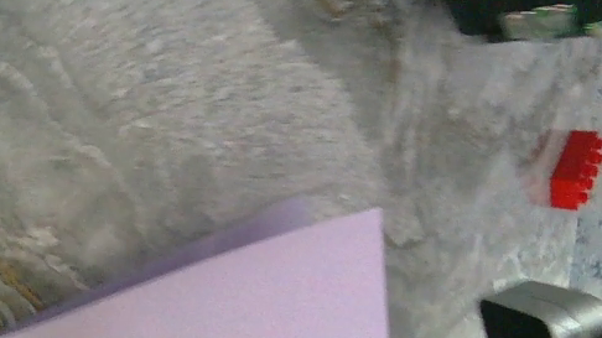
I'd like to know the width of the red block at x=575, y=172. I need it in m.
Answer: 0.029 meters
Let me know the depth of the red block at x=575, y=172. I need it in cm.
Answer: 37.9 centimeters
